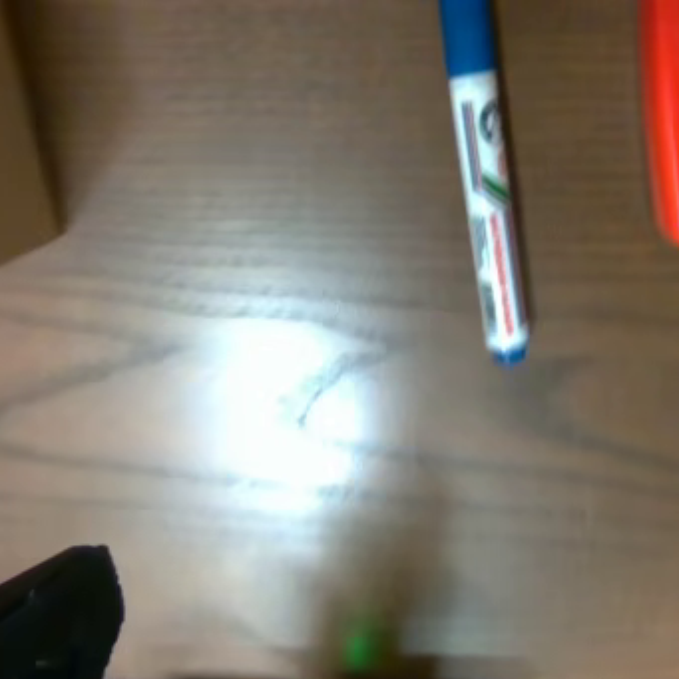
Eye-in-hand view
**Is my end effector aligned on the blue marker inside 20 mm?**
No

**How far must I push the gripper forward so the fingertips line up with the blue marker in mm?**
Approximately 143 mm

